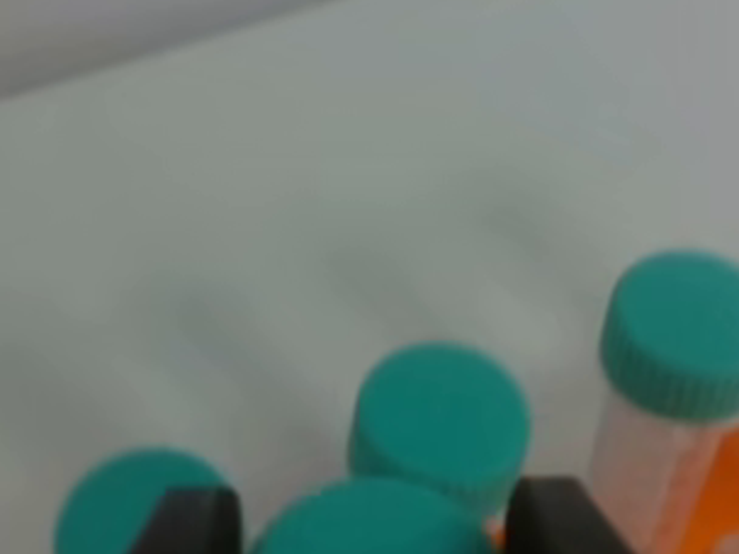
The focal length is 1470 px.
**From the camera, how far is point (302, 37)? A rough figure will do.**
0.39 meters

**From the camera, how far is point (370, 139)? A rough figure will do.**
0.36 meters

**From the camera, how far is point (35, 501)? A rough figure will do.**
0.30 meters

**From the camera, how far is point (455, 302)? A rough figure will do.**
0.33 meters

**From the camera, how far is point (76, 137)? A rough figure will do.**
0.36 meters

